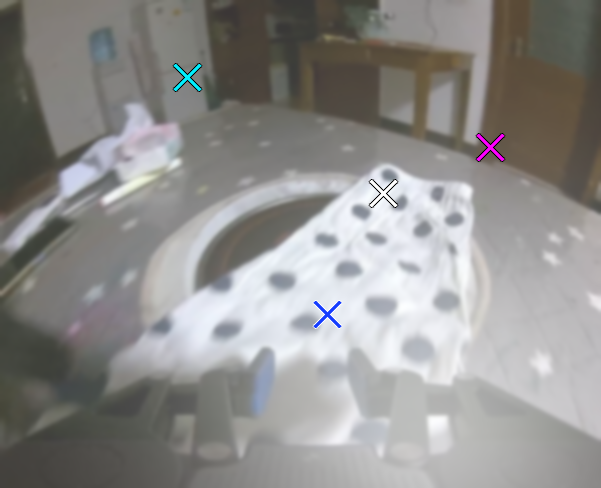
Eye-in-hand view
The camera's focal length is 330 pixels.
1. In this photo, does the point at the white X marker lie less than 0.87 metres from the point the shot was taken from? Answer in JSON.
{"answer": true}
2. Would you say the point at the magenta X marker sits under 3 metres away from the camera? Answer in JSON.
{"answer": true}
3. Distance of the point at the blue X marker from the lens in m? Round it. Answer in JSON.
{"answer_m": 0.23}
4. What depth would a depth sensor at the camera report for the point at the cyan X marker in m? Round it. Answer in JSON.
{"answer_m": 2.88}
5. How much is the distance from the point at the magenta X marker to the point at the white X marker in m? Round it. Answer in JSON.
{"answer_m": 1.95}
